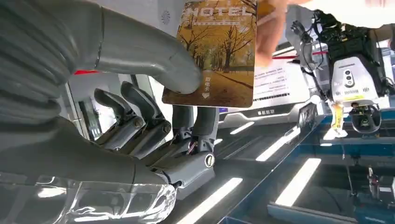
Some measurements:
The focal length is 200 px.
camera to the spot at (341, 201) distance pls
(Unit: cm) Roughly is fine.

Maybe 245 centimetres.

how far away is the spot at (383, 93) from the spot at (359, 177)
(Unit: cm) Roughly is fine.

approx 189 centimetres

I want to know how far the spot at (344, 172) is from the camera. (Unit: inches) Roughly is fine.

About 113 inches from the camera.

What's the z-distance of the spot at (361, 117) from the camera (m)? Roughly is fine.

1.56 metres, roughly.

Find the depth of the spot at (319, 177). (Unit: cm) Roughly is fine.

The spot at (319, 177) sits about 294 centimetres away.

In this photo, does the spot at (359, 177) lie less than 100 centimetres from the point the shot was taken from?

no

